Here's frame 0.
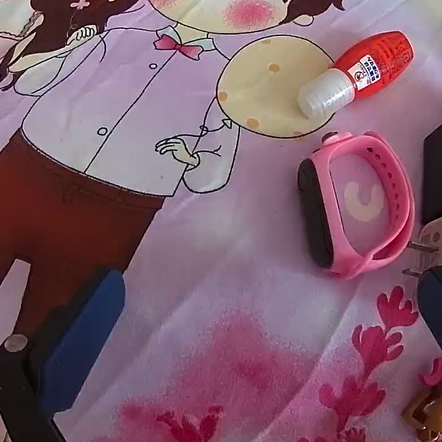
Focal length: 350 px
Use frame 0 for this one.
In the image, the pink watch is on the right.
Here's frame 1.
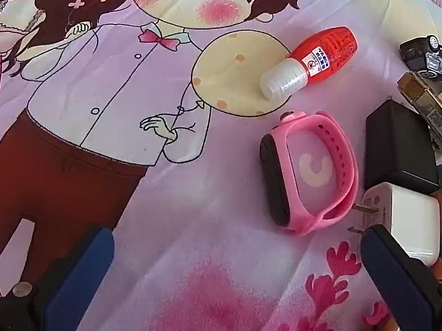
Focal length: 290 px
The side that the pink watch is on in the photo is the right.
